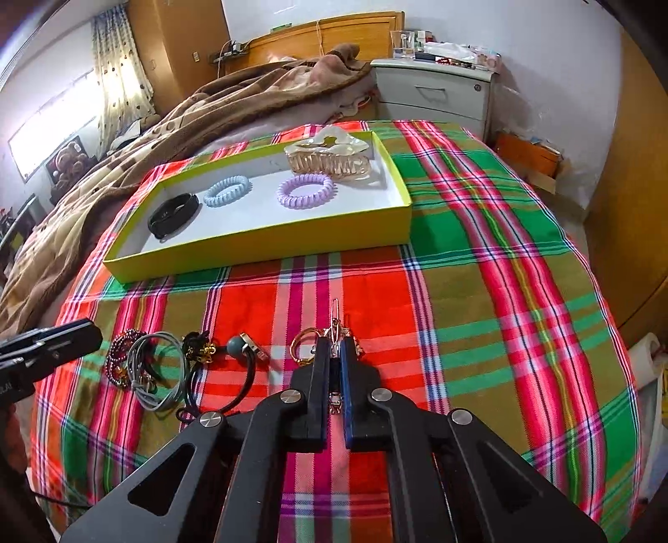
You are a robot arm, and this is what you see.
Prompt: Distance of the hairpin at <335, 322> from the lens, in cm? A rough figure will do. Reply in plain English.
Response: I'd estimate 15 cm.

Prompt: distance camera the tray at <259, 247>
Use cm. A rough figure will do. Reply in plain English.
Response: I'd estimate 17 cm.

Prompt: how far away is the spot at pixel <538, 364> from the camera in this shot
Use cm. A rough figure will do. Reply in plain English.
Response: The spot at pixel <538, 364> sits about 11 cm away.

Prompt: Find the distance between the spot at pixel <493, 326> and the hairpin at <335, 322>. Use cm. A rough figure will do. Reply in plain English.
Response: approx 10 cm

